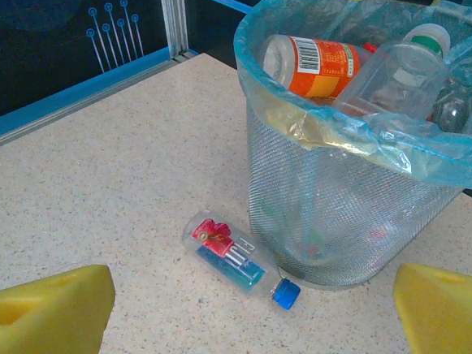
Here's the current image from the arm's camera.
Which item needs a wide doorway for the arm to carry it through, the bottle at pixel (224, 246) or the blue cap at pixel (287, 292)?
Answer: the bottle
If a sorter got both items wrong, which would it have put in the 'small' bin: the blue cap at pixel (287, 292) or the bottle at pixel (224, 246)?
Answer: the bottle
